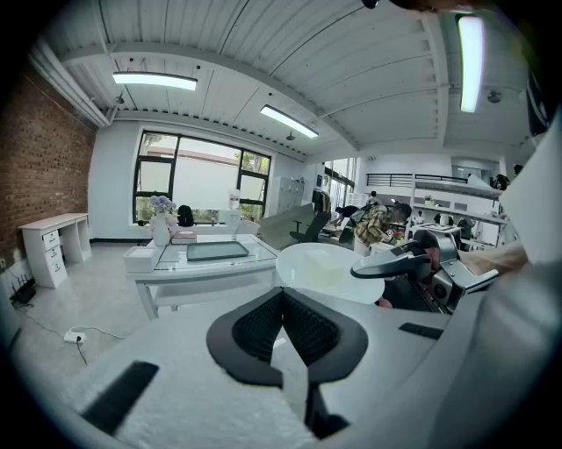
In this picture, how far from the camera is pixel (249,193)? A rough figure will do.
3.9 m
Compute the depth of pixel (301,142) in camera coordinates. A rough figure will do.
3.4 m
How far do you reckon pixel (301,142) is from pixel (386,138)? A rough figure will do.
2.2 m
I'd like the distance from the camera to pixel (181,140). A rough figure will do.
2.5 m
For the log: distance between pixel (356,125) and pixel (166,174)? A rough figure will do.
4.4 m
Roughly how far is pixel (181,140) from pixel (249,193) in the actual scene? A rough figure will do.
2.3 m
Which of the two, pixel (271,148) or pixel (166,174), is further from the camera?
pixel (271,148)
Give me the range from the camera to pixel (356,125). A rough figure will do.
2.2 m
